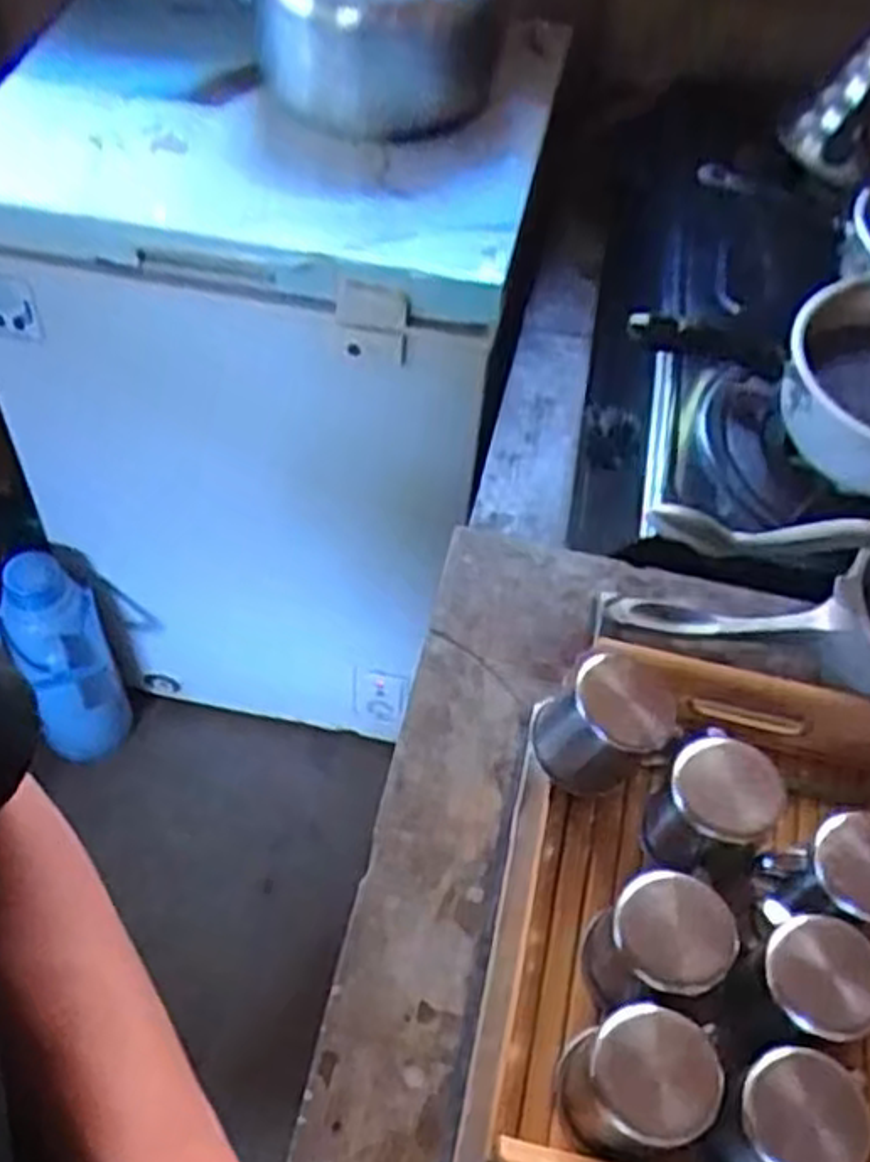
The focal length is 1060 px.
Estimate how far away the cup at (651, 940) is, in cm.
57.1
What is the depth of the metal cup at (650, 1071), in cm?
53.6
